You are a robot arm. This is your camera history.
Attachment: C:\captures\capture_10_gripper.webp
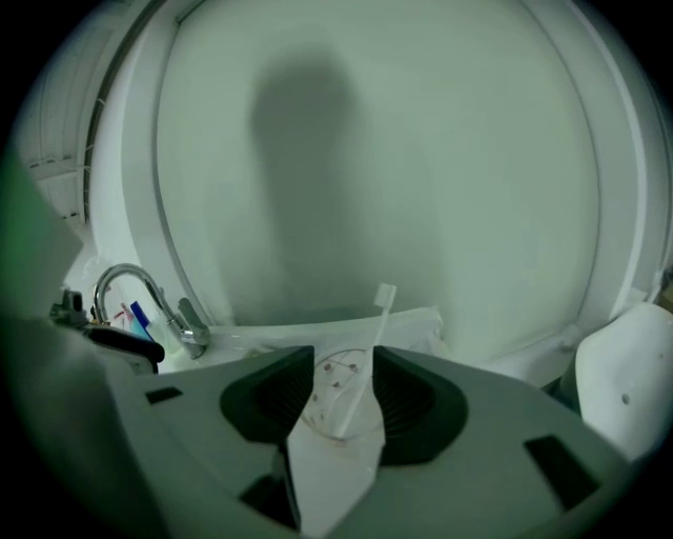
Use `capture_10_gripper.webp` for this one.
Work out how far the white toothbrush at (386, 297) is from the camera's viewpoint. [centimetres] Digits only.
35.3
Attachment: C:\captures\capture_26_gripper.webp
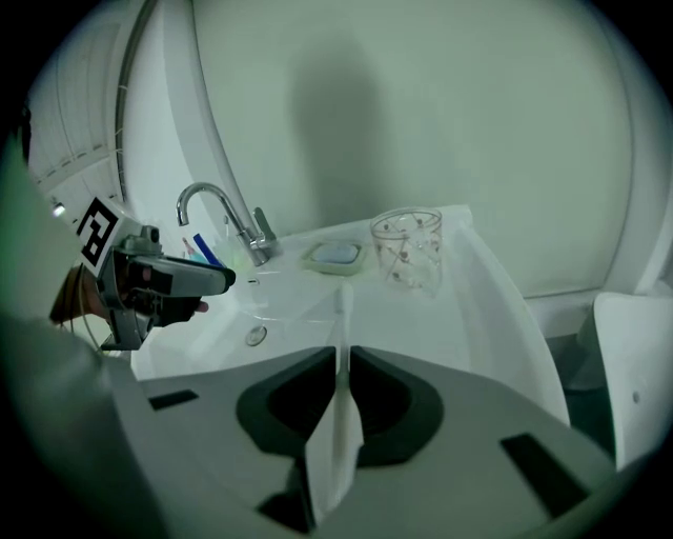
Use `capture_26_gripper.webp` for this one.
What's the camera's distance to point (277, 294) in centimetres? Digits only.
37.7
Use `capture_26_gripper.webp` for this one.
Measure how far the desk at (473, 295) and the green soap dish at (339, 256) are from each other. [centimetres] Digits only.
21.2
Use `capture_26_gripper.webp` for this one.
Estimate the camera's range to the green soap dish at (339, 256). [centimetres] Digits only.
28.5
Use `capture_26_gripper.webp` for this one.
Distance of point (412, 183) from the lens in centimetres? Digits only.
35.8
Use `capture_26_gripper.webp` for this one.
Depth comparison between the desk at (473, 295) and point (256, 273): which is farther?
point (256, 273)
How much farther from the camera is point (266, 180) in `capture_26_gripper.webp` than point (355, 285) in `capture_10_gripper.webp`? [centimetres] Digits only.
14.9
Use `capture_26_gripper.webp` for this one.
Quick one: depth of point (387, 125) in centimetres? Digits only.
30.0
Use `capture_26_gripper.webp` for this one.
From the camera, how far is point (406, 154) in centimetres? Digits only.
32.4
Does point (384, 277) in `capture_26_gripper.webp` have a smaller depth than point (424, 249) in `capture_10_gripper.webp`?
Yes.
